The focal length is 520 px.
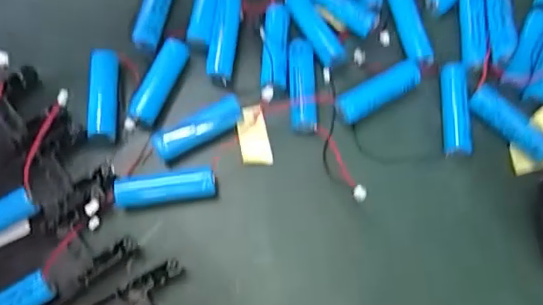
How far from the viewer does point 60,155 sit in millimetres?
280

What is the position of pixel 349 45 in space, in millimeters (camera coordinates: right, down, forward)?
(46, -62, 301)

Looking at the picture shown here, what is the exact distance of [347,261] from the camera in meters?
0.28

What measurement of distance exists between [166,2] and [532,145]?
0.22 metres

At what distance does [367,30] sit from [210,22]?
0.09 metres

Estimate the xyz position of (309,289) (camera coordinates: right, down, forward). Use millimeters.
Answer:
(20, 73, 275)

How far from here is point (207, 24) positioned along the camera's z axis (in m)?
0.30

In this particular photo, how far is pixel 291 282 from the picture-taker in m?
0.28

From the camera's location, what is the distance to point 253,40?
0.31 metres

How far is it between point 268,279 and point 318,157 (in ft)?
0.23

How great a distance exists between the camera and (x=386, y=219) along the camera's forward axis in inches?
10.77

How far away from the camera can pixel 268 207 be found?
28.1 cm

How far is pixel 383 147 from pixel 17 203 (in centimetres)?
18.8

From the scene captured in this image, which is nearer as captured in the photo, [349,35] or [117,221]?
[117,221]

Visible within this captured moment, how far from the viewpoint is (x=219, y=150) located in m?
0.28

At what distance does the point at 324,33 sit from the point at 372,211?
0.347 ft

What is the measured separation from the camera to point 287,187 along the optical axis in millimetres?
281

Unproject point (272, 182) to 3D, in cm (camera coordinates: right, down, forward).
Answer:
(0.1, 1.6, 28.1)

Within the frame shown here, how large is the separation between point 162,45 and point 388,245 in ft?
0.54

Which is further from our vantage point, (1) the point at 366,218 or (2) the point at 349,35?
(2) the point at 349,35
